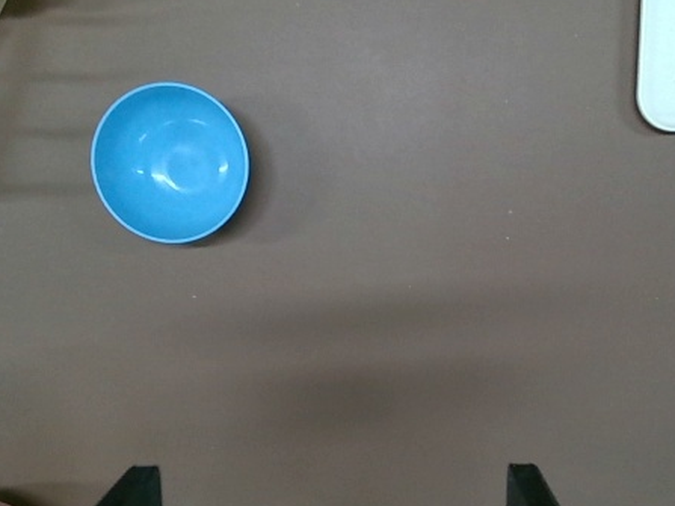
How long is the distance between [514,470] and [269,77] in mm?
465

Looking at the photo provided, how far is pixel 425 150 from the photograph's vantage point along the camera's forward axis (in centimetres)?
53.8

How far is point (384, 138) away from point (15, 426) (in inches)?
18.28

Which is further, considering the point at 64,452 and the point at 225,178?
the point at 64,452

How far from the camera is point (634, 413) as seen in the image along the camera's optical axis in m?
0.551

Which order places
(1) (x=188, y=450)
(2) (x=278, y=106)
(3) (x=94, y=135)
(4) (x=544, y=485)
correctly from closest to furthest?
1. (4) (x=544, y=485)
2. (3) (x=94, y=135)
3. (2) (x=278, y=106)
4. (1) (x=188, y=450)

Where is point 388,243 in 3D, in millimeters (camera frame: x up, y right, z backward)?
(9, 49, -551)

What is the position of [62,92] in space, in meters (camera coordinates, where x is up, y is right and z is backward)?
(0.149, -0.255, -0.558)

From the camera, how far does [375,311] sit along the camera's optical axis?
1.835 feet

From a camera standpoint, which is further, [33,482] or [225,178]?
[33,482]

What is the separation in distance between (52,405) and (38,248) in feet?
0.516

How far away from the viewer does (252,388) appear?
0.578 metres

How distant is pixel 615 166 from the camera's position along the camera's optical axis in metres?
0.526

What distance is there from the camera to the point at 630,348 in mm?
544

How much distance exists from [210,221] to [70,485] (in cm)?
31.5

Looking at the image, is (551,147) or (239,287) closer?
(551,147)

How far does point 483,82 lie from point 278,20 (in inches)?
7.68

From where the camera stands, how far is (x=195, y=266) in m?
0.568

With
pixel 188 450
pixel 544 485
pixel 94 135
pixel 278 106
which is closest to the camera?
pixel 544 485

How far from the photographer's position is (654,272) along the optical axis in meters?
0.534

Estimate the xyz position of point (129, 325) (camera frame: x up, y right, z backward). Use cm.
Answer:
(-7.0, -20.2, -58.0)

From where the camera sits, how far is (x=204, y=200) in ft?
1.796

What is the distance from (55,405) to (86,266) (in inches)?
5.73
